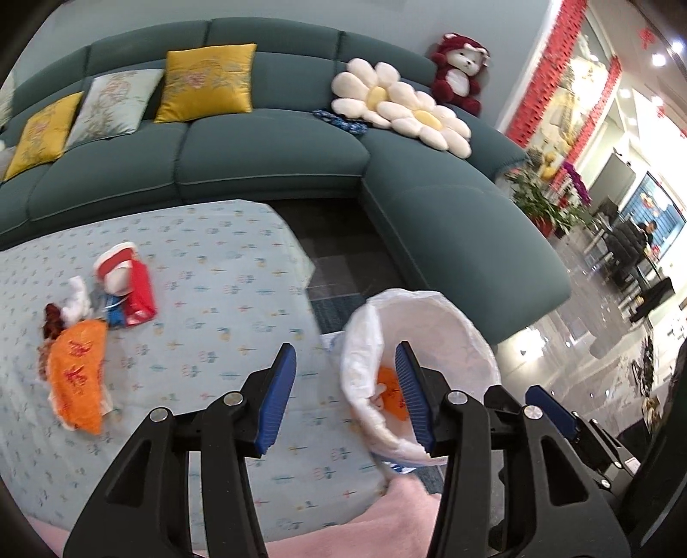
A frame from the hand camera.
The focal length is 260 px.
Of pixel x=447, y=264 and pixel x=444, y=141, which one is farther from the camera? Return JSON.
=> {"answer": "pixel x=444, y=141"}
i need the depth for pixel x=348, y=237
Measure in cm. Return JSON.
=> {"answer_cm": 118.3}
Give me the depth of pixel x=281, y=280. Measure in cm. Return JSON.
=> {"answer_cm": 39.3}
closer one? pixel x=255, y=336 / pixel x=396, y=334
Return JSON.
=> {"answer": "pixel x=255, y=336"}
